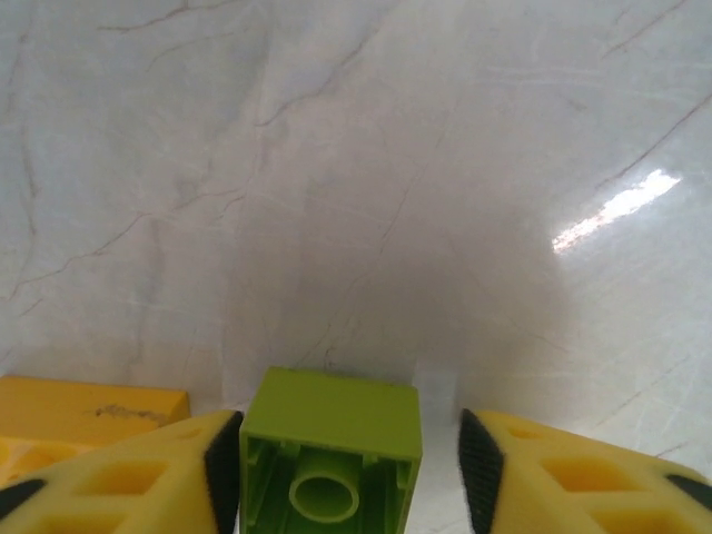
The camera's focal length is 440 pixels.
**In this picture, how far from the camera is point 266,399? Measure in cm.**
8.2 cm

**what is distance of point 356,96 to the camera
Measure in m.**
0.074 m

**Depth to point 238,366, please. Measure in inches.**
3.9 in

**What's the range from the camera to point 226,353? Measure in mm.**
97 mm

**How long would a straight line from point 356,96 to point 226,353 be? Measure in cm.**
6.1 cm

